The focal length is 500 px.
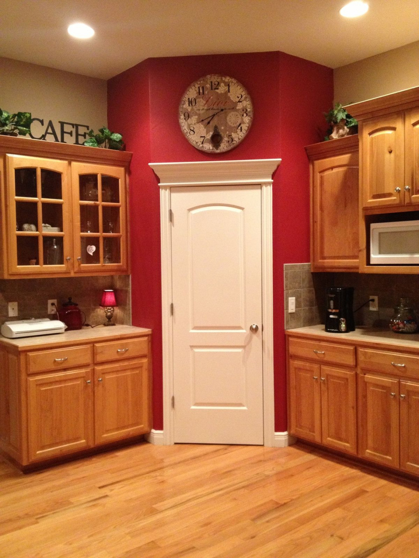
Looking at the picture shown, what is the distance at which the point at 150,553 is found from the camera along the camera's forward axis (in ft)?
7.86

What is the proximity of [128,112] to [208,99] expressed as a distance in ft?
2.30

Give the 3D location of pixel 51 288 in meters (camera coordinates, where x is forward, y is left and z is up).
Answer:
(3.90, 1.25, -0.07)

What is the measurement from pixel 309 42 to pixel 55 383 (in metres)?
2.95

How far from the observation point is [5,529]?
8.59 feet

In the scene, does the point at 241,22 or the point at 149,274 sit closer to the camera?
the point at 241,22

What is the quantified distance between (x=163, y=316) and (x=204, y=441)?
100 centimetres

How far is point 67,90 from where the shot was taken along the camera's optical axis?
399 centimetres

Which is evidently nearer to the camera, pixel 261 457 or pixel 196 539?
pixel 196 539

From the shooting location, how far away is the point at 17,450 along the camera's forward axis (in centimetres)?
332

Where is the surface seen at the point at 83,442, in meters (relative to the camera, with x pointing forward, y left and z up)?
(3.50, 0.89, -1.16)

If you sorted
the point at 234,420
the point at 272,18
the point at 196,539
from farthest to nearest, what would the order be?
1. the point at 234,420
2. the point at 272,18
3. the point at 196,539

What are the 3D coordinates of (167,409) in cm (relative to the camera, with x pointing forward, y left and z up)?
(377, 32, -100)

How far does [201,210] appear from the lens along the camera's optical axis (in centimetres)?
371

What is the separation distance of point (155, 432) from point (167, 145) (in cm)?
219

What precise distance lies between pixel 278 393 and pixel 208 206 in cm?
149

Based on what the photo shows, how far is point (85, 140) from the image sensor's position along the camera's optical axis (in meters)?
3.98

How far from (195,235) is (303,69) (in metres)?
1.52

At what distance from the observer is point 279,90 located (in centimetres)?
361

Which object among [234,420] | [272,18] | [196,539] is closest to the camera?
[196,539]

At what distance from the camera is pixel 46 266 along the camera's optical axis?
3.56 metres

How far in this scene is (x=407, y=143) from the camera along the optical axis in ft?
9.95

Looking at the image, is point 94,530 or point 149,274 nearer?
point 94,530
